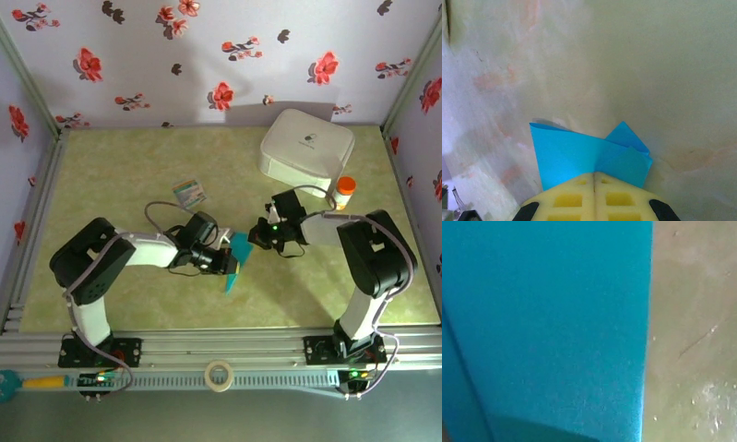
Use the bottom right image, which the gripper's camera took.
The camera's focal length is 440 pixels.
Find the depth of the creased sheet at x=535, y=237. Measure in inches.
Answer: ~3.0 inches
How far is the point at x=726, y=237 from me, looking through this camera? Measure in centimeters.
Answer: ~11.4 centimeters
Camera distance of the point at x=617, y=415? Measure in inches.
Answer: ~3.7 inches
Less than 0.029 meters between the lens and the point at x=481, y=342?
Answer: No
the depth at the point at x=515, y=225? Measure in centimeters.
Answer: ~7.2 centimeters
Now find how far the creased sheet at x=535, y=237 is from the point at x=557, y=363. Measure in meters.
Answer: ~0.023 meters
